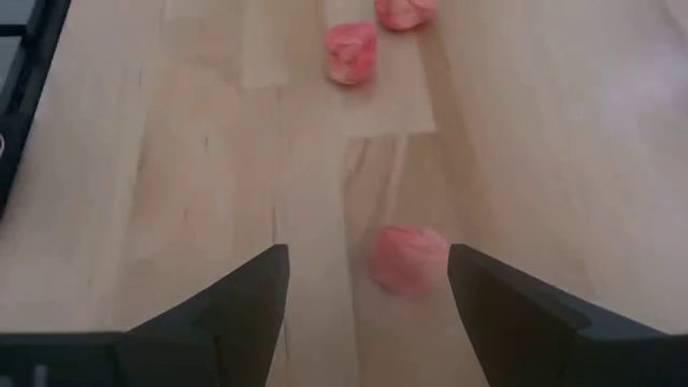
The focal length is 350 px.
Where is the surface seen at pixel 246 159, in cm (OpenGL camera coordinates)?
(-4.3, 1.6, -15.7)

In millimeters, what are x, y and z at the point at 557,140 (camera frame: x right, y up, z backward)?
(97, 24, -155)

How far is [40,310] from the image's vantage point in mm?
134

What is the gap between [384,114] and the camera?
0.16 m

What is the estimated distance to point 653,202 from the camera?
0.14 m

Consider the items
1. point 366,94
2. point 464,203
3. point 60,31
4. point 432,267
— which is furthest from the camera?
point 60,31

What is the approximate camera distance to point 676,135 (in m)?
0.15

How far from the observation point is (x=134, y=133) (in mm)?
165

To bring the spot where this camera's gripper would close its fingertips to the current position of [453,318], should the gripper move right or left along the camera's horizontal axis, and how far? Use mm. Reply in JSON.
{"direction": "right", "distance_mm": 31}

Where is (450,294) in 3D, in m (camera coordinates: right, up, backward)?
(0.041, -0.038, -0.131)

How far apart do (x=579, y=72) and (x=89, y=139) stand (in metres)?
0.24

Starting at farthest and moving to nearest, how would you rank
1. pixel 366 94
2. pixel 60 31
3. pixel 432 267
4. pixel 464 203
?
pixel 60 31 > pixel 366 94 > pixel 464 203 > pixel 432 267

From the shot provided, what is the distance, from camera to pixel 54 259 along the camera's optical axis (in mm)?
142

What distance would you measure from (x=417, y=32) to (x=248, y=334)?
0.17 m

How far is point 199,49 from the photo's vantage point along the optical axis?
0.18 metres

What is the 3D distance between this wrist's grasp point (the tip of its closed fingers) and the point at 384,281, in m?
0.02

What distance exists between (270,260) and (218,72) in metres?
0.13

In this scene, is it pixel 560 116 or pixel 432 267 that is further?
pixel 560 116

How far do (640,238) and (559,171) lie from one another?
0.04 meters

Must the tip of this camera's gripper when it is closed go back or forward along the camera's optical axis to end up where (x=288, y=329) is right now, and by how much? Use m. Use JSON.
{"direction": "forward", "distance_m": 0.019}

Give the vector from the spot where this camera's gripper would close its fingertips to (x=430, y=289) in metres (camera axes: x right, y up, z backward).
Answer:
(0.023, -0.018, -0.023)

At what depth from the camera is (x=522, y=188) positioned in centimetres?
14.7

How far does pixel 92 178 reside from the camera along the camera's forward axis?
0.16 meters

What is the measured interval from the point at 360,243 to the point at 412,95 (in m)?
0.08

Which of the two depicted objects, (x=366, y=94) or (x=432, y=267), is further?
(x=366, y=94)

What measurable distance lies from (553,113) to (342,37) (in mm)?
104
